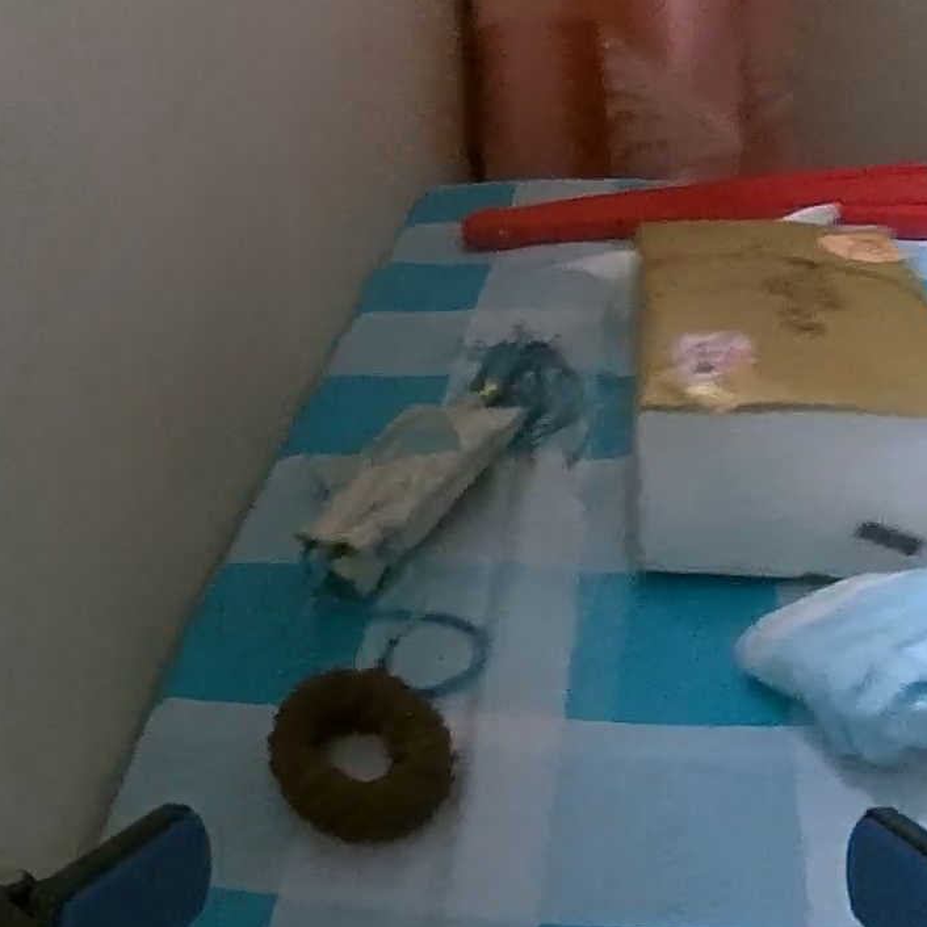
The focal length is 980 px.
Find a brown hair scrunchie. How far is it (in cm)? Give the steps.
Pixel: (347, 700)
Edge pixels: (300, 816), (420, 695)
Apparent size = sqrt((420 - 300)^2 + (816 - 695)^2) = 170 px
Real size ≈ 3.8 cm
Depth = focal length * real size / apparent size = 980 * 3.8 / 170 = 21.9 cm
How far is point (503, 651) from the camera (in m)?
0.246
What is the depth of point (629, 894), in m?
0.191
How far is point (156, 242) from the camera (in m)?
0.233
